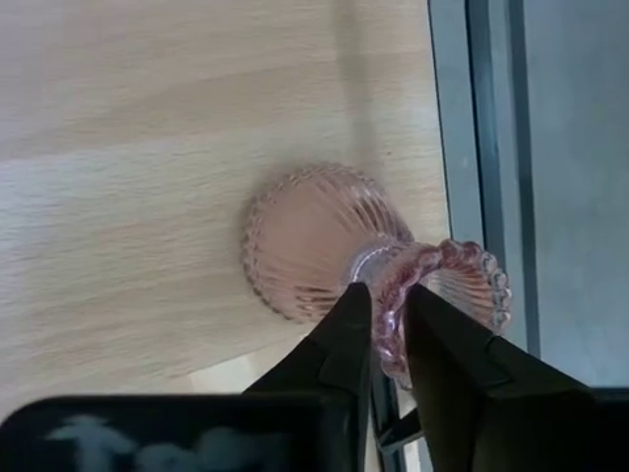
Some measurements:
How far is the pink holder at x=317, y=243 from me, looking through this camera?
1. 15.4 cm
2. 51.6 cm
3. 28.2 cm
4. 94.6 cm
1
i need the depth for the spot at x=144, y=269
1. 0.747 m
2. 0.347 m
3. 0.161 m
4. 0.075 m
3
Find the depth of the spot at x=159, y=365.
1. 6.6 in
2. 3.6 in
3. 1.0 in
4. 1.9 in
1
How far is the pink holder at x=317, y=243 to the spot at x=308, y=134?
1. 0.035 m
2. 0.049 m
2
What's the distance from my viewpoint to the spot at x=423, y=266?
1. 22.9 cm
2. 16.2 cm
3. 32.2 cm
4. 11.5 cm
4
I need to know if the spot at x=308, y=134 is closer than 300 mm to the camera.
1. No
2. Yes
2
